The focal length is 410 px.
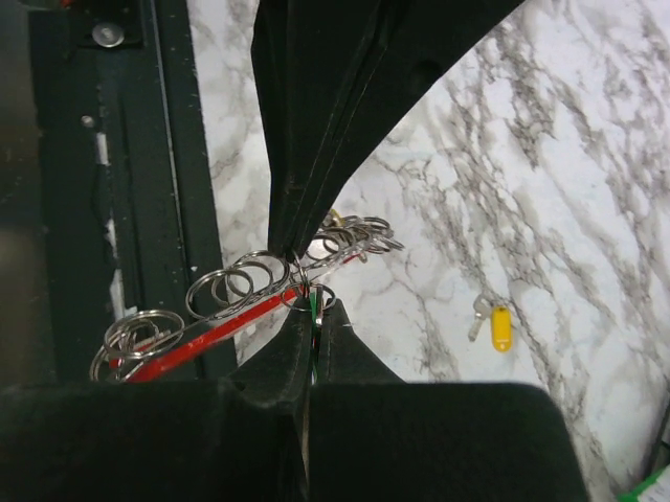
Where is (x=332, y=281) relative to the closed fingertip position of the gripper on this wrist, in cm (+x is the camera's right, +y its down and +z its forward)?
(0.1, 1.0, 28.0)

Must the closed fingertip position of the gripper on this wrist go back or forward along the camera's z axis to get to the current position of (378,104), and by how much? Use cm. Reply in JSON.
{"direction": "back", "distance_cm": 4.4}

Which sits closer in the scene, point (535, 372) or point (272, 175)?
point (272, 175)

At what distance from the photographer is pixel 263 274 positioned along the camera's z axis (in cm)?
41.8

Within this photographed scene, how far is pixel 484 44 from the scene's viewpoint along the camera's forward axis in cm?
52.2

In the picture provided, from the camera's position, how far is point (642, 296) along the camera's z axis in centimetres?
48.5

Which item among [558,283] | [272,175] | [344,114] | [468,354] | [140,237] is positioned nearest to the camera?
[344,114]

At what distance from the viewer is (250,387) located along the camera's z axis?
7.3 cm

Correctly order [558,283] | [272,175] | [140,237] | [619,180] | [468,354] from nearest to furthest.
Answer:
1. [272,175]
2. [140,237]
3. [468,354]
4. [558,283]
5. [619,180]

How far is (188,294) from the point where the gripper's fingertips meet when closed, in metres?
0.287

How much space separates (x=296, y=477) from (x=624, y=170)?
599 mm

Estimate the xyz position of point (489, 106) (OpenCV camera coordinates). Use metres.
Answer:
(0.187, -0.182, 0.505)

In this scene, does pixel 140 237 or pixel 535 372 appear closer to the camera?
pixel 140 237

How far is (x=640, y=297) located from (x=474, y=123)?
28.6 cm

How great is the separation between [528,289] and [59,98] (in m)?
0.544

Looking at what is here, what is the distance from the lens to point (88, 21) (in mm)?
439

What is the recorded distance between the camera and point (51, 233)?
1.289 ft

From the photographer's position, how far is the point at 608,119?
0.530m

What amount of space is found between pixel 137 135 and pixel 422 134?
31.4 centimetres

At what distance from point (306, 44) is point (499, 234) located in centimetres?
42.7

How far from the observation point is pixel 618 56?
555 millimetres

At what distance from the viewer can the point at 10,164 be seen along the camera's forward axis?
0.400 m

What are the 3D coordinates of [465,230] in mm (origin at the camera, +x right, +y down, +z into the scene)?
(144, -26, 465)

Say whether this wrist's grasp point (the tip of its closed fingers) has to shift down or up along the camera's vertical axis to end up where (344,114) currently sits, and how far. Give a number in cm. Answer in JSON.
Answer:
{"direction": "up", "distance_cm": 5.6}

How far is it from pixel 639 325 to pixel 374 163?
0.364m

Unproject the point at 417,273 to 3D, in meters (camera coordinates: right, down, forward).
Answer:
(0.086, 0.022, 0.446)

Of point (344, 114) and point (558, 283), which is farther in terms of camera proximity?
point (558, 283)
